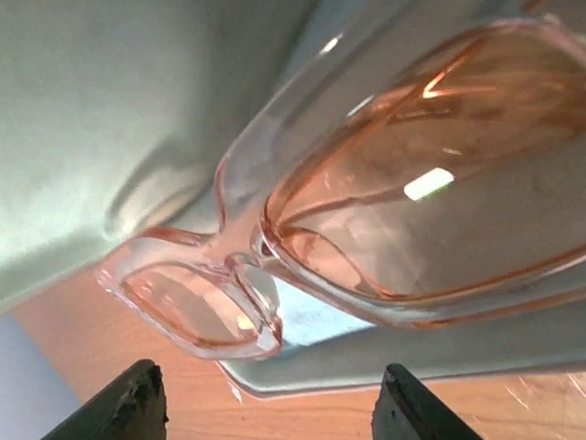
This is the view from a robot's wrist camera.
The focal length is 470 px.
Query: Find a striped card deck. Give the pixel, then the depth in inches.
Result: I don't see any striped card deck in this image.
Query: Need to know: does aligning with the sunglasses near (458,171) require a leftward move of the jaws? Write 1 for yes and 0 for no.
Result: 0
